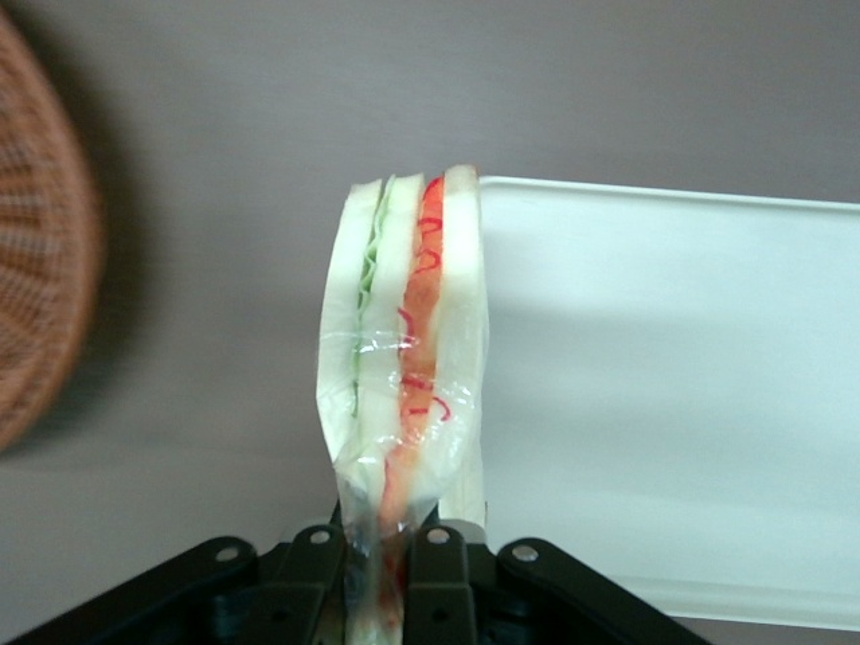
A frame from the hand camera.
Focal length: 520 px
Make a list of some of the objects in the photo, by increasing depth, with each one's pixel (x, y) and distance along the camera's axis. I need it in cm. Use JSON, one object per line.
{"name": "brown wicker basket", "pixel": [50, 238], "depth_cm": 28.5}
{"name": "white tray", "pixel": [672, 386], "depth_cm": 31.1}

